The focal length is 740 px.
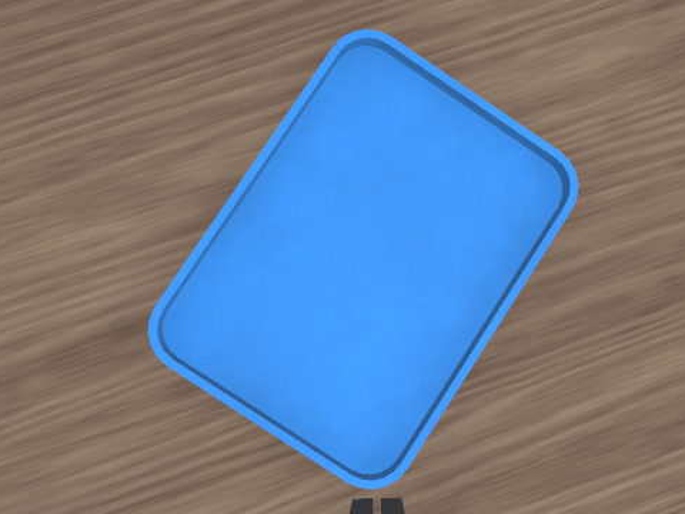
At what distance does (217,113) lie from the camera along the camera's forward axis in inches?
11.68

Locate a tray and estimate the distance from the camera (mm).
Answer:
(364, 260), 292 mm

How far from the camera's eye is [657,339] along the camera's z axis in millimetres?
298

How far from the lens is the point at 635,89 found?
0.303 m

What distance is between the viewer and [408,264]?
29.3cm

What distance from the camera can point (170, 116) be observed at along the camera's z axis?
0.296m

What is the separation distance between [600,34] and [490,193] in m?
0.083

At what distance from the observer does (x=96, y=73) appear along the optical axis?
0.296m

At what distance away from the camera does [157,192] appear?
0.294 metres

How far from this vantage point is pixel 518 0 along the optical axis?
0.994ft

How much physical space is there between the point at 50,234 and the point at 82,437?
79 millimetres

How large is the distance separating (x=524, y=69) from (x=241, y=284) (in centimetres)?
14.5

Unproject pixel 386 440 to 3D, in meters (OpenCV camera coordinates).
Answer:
(0.017, 0.072, 0.289)

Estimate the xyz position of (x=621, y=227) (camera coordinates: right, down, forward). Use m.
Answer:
(0.116, -0.012, 0.300)

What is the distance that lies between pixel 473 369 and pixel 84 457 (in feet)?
0.507
